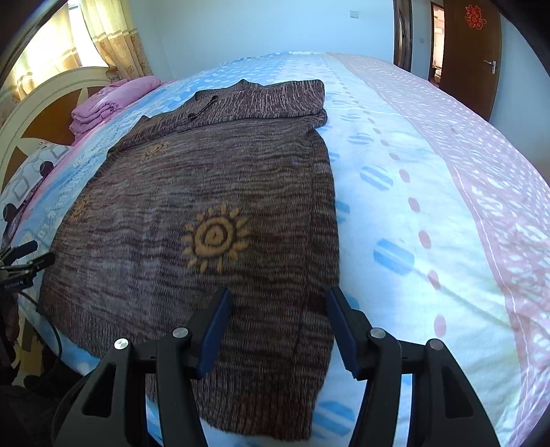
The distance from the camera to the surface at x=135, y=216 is 17.7 cm.
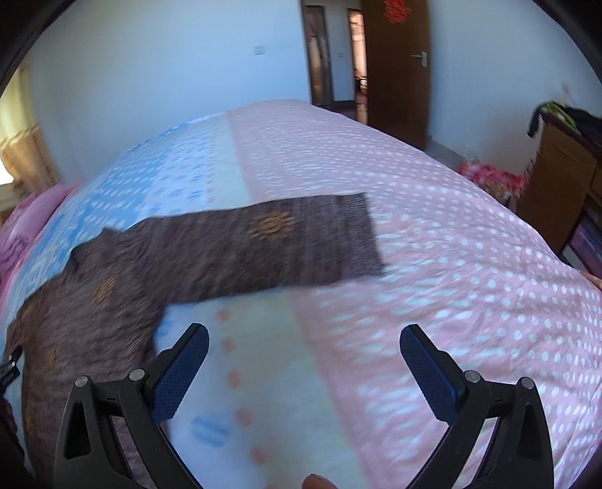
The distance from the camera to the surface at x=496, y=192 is 97.9 cm.
